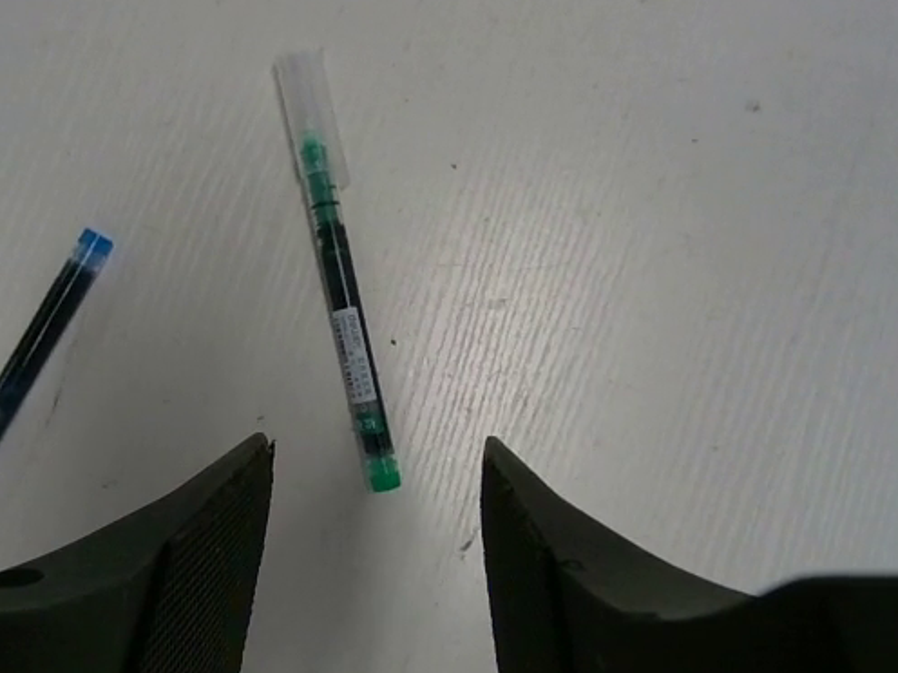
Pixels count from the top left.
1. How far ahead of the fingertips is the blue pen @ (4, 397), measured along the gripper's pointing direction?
Around 4.8 centimeters forward.
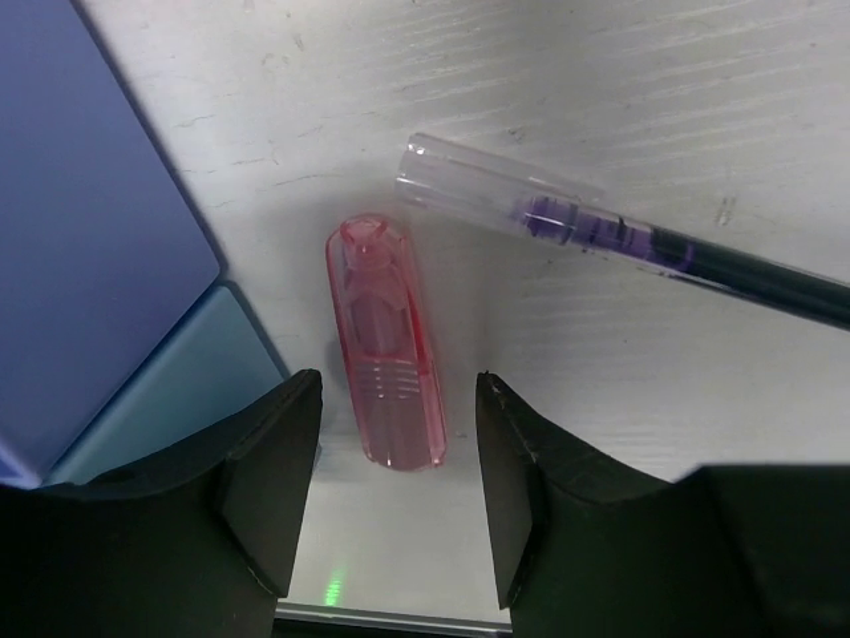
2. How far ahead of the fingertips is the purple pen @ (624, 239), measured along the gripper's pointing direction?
Around 0.6 centimeters forward.
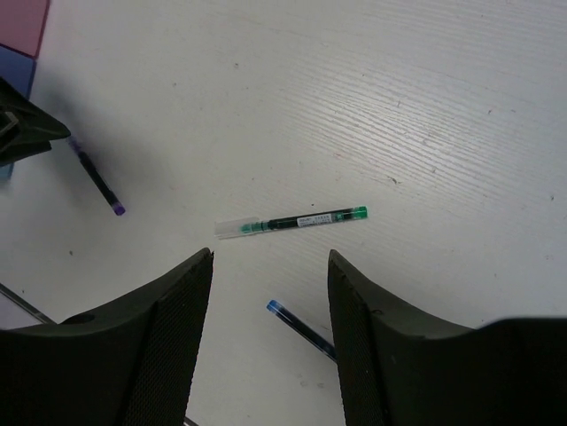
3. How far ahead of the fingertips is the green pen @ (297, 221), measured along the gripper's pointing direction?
Around 10.6 centimeters forward.
